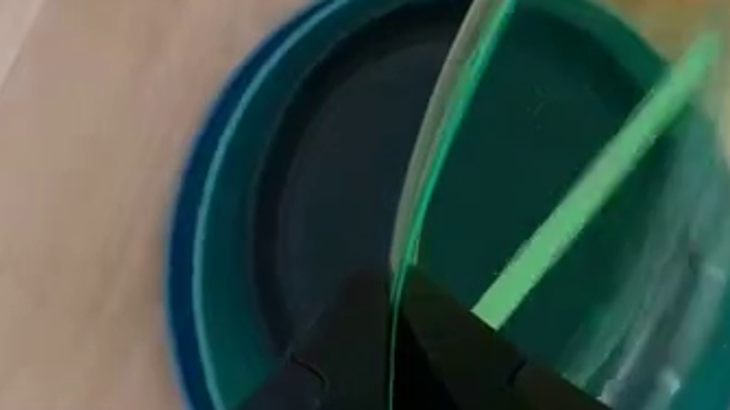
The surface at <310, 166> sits 26 centimeters from the camera.
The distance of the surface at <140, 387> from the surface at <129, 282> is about 4 centimeters.
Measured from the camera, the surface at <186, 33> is 28 centimeters away.
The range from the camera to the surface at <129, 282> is 26 centimeters.
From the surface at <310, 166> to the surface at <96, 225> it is 8 centimeters.
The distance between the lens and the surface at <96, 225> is 26 centimeters.
